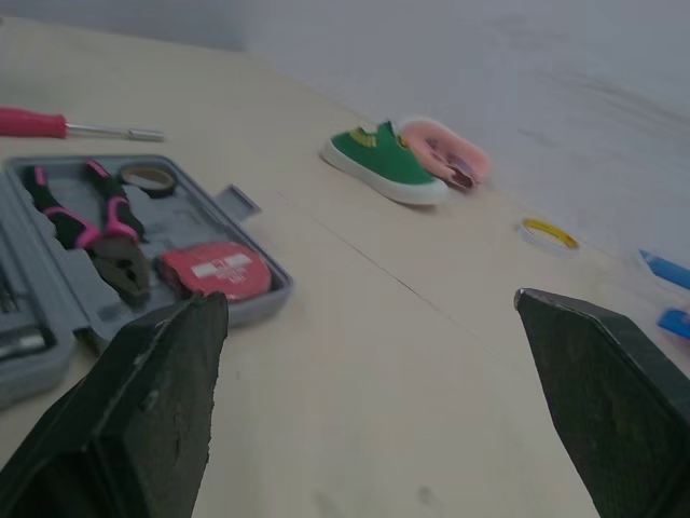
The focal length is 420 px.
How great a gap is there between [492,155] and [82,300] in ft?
2.04

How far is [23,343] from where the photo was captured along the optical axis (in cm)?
19.3

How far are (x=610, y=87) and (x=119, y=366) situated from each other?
69.5cm

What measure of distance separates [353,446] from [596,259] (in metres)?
0.51

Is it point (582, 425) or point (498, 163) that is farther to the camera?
point (498, 163)

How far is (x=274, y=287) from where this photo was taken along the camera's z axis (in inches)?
11.20

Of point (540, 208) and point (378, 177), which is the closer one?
point (378, 177)

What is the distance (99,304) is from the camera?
0.22m

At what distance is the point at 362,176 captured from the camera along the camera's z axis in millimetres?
528

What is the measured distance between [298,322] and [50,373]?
5.48 inches

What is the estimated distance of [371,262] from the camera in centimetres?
38.2

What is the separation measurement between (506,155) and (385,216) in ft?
1.01

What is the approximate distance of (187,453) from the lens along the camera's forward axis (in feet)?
0.23

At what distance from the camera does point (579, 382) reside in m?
0.08

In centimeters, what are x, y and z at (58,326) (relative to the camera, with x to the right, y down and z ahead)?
(-13.8, 3.3, 20.1)

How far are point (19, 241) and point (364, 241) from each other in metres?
0.27

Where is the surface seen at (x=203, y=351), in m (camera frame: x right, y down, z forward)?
(-0.029, 0.018, 0.084)

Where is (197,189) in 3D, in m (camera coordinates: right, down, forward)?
(-0.122, -0.055, 0.344)

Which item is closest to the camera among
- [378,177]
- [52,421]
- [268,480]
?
[52,421]

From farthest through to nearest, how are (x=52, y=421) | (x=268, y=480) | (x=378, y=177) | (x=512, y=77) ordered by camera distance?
1. (x=512, y=77)
2. (x=378, y=177)
3. (x=268, y=480)
4. (x=52, y=421)

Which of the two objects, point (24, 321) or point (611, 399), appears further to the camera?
point (24, 321)

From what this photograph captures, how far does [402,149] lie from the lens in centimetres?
52.4

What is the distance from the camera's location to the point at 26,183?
0.948 ft
